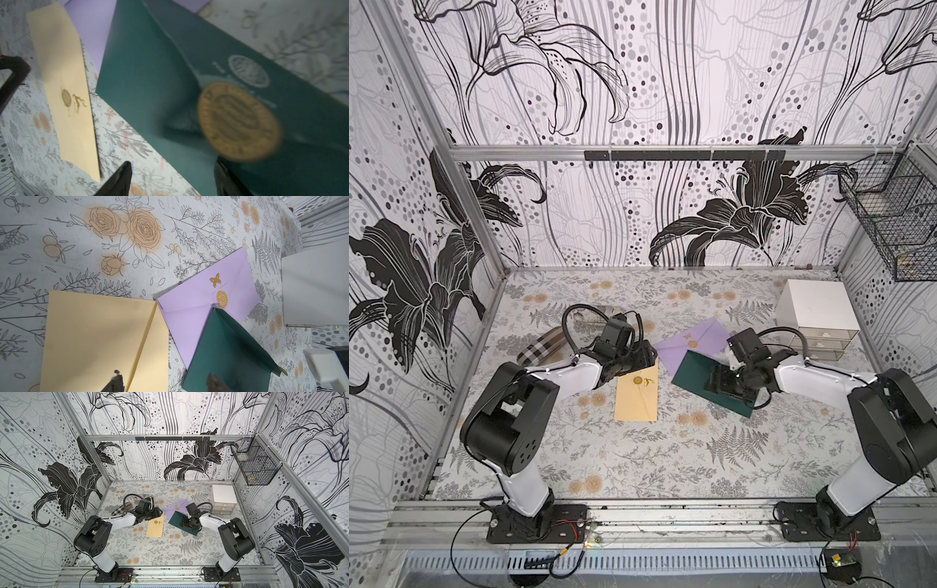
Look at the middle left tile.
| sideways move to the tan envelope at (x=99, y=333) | 57 millimetres to the left |
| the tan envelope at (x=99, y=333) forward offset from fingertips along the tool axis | 32 millimetres |
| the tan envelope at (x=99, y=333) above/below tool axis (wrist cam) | 15 millimetres up |
